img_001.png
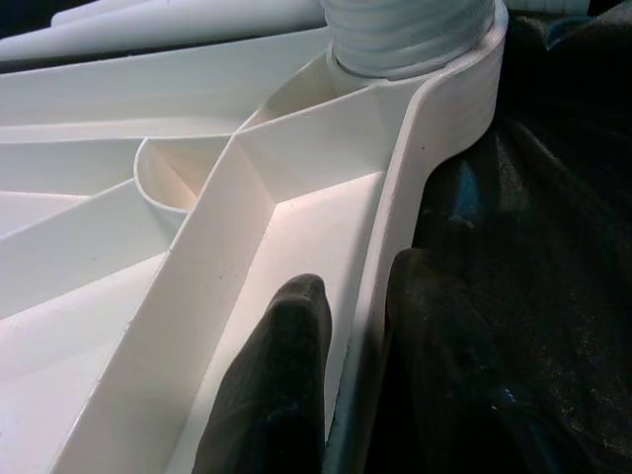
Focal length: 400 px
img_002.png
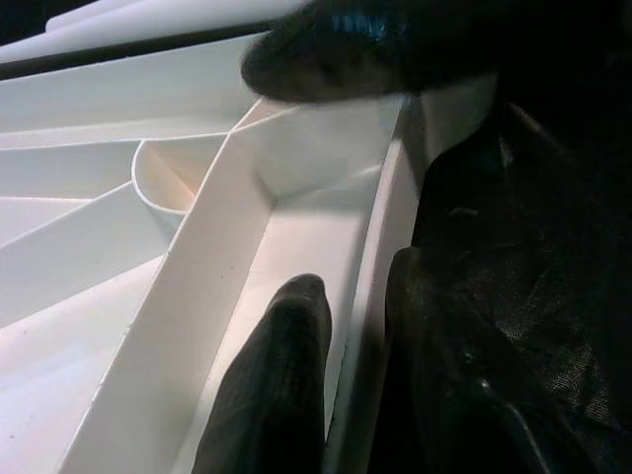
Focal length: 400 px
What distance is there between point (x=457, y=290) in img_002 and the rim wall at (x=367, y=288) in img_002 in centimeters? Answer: Roughly 2.0 centimeters
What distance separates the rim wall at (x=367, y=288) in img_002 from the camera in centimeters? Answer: Roughly 8.8 centimeters
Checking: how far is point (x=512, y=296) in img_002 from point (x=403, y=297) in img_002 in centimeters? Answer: Roughly 3.6 centimeters
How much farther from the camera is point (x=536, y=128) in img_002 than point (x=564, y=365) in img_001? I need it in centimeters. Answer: 2.9 centimeters
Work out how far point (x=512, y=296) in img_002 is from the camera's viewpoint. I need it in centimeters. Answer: Roughly 10.0 centimeters
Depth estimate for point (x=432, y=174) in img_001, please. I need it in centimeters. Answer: Roughly 14.5 centimeters
